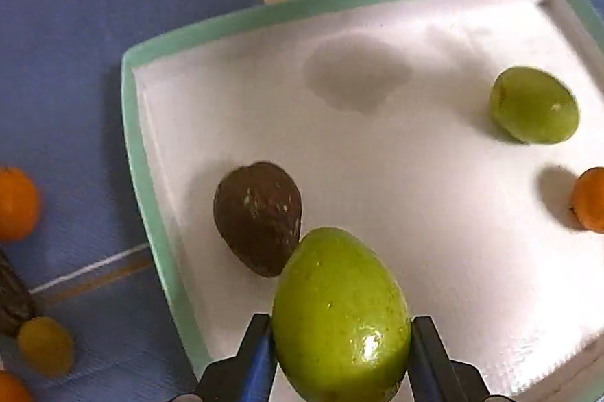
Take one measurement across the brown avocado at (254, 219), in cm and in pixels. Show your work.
Real size ~ 3.7 cm
Edges: (234, 254), (284, 170)
Size in the image = sqrt((284 - 234)**2 + (254 - 170)**2) = 98 px
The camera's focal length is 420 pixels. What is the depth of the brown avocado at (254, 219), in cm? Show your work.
Depth = focal length * real size / size in the image = 420 * 3.7 / 98 = 15.9 cm
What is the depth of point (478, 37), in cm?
22.7
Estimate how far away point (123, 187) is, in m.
0.172
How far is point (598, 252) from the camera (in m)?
0.196
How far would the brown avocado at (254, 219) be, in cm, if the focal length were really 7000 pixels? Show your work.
Depth = focal length * real size / size in the image = 7000 * 3.7 / 98 = 264.3 cm
